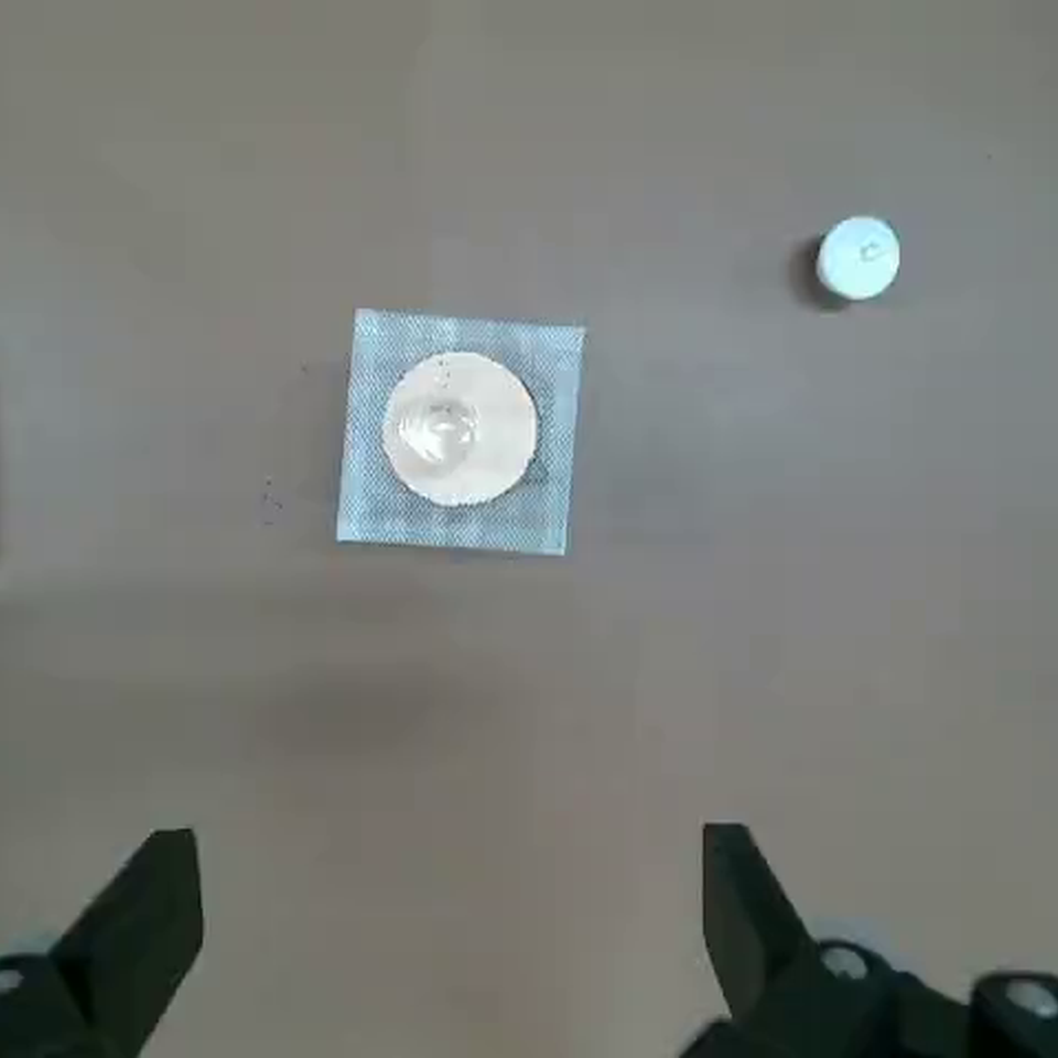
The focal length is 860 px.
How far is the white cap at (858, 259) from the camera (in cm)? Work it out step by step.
True span: about 5.1 cm
Opposite edges: (858, 217), (858, 298)
Span in the image = 298 - 217 = 81 px
Distance from the camera = focal length * true span / span in the image = 860 * 5.1 / 81 = 54.1 cm
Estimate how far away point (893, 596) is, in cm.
59.9
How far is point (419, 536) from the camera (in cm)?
46.9
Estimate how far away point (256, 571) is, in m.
0.60
